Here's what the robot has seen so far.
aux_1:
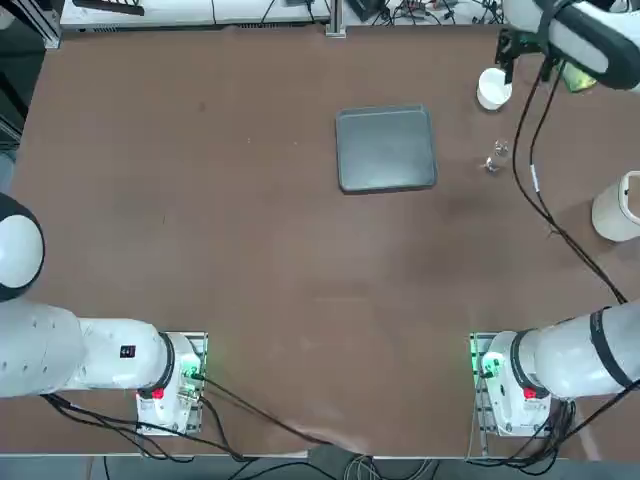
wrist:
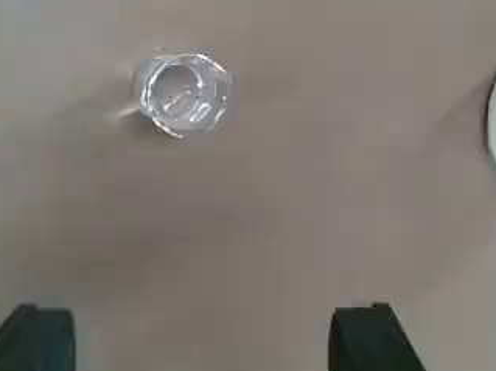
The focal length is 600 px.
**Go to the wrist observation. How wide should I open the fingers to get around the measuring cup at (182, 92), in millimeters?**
77 millimetres

